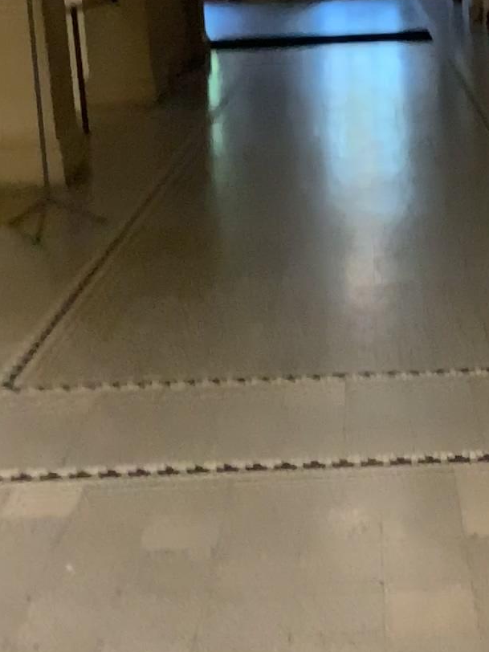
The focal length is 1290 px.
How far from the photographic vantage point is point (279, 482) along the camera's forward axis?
139 inches

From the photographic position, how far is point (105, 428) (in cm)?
398

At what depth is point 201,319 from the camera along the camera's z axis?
484 centimetres

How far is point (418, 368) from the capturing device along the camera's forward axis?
426 centimetres

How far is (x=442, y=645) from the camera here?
2.70 m

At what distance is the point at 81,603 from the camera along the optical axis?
2.99 m

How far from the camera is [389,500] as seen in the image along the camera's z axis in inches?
132
